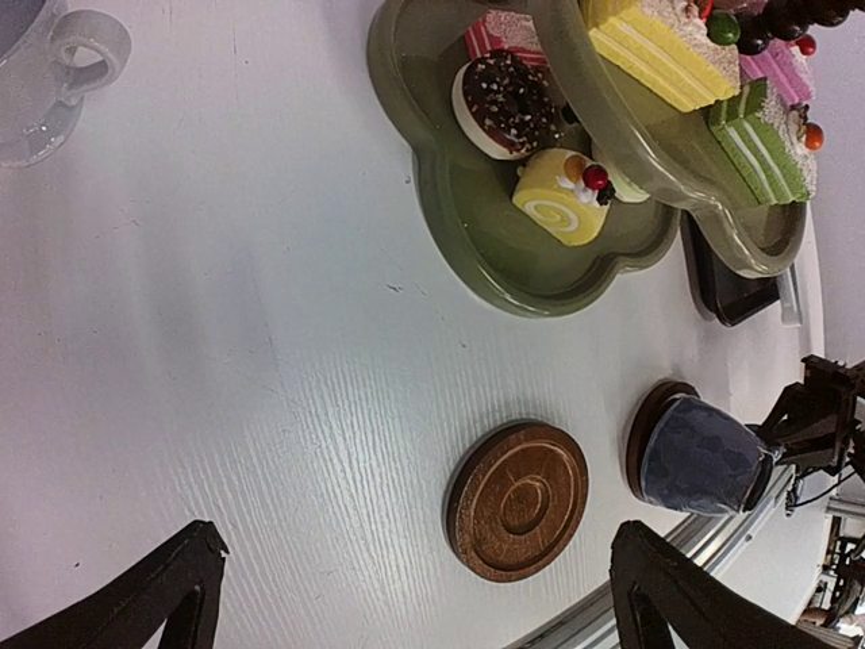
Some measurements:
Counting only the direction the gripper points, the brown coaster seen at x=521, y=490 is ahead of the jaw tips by 14.1 cm.
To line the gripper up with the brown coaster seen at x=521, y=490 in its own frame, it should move 6.4 cm right and 13.0 cm down.
